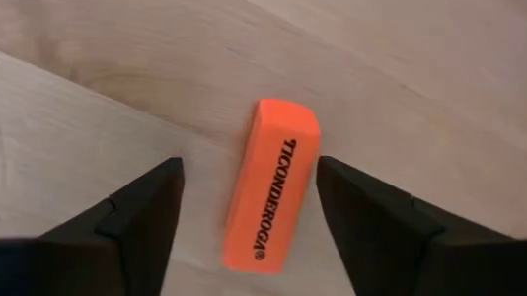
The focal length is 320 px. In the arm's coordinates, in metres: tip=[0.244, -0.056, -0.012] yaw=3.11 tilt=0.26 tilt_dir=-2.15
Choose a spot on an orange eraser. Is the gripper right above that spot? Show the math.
Orange eraser: pixel (272, 185)
Going straight down, the gripper lands at: (253, 170)
Error right in the image ≈ 0.004 m
Error up in the image ≈ -0.003 m
Image right, in the arm's axes = (cos(yaw), sin(yaw)) = (cos(3.11), sin(3.11)) = (-1.000, 0.032)
Image up, in the arm's axes = (-sin(yaw), cos(yaw)) = (-0.032, -1.000)
Move = error right · image right + error up · image up = 0.004 · (-1.000, 0.032) + (-0.003) · (-0.032, -1.000) = (-0.004, 0.003) m
Goal = tip + move = (0.244, -0.056) + (-0.004, 0.003) = (0.240, -0.053) m
Distance to move = √((-0.004)² + 0.003²) = 0.005 m
Lined up (within 0.02 m)? 0.005 < 0.02, so yes
